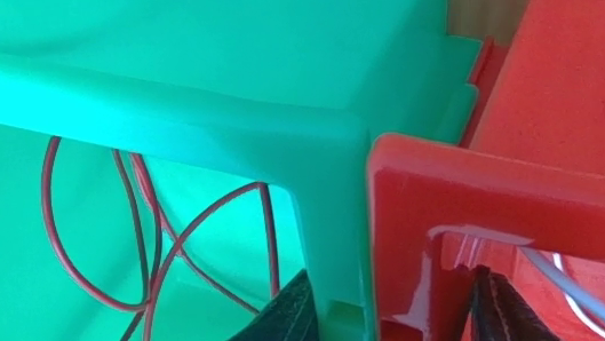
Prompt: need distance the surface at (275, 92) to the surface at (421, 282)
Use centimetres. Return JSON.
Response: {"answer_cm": 3.8}

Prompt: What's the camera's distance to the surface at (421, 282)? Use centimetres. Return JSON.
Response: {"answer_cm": 11.2}

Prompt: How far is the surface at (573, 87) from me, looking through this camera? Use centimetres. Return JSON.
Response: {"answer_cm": 12.2}

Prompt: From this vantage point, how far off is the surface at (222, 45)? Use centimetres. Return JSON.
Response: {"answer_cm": 13.4}

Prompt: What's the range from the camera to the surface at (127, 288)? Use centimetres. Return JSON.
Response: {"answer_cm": 26.5}

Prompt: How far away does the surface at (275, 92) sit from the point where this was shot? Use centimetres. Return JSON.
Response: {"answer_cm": 12.0}

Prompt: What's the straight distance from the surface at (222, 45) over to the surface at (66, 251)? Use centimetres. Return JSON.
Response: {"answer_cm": 13.0}

